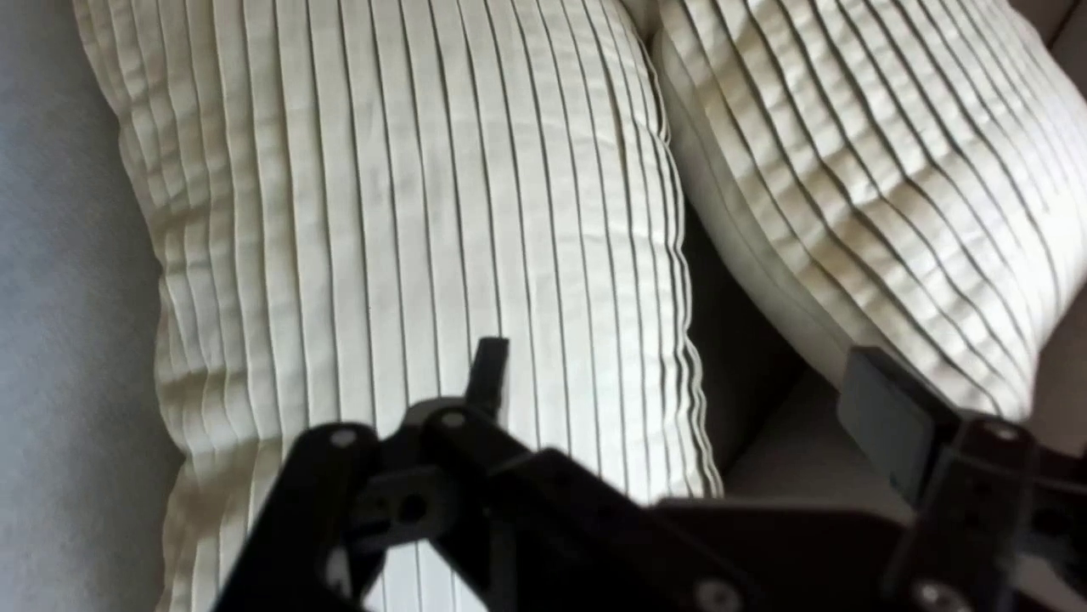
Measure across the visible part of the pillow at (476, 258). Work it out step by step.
True size ≈ 24.3 cm
Edges: (162, 302), (681, 230)
Size in pixels = √((681 − 162)² + (302 − 230)²) = 524 px
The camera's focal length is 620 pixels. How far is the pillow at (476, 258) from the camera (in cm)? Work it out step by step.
Distance from the camera = focal length × true size / size in pixels = 620 × 24.3 / 524 = 28.8 cm
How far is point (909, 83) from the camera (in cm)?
31.1
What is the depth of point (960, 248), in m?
0.291
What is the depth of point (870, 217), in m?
0.296
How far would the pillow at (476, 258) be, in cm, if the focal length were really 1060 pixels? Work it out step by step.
Distance from the camera = focal length × true size / size in pixels = 1060 × 24.3 / 524 = 49.2 cm
